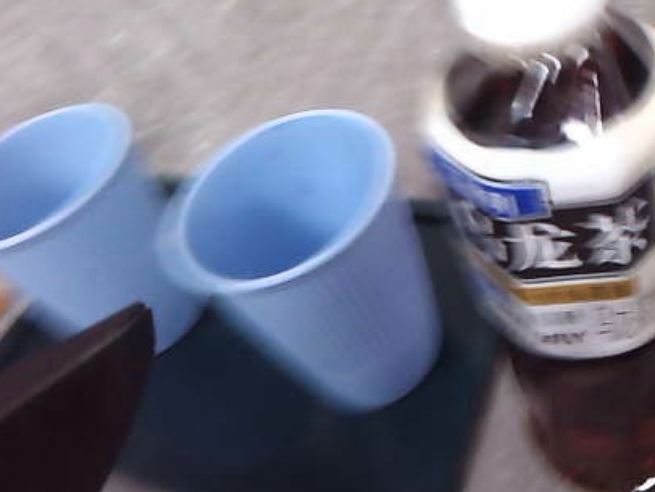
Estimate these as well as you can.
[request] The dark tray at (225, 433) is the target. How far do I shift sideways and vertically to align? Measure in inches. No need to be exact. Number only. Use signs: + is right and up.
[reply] (-3, -6)
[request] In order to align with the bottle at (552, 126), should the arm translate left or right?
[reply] right
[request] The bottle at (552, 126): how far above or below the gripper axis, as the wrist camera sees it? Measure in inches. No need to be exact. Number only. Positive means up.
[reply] 1
